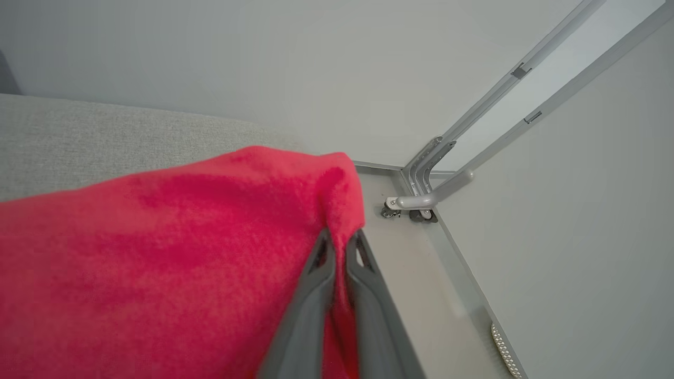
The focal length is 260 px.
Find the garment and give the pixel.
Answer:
(157,252)

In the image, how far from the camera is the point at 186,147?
9.00 inches

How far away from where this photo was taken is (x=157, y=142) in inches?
8.65

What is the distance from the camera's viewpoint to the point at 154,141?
0.22 meters

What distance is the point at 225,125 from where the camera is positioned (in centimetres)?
26.8

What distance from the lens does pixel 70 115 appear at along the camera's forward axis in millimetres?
201

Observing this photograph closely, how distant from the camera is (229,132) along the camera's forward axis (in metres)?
0.26
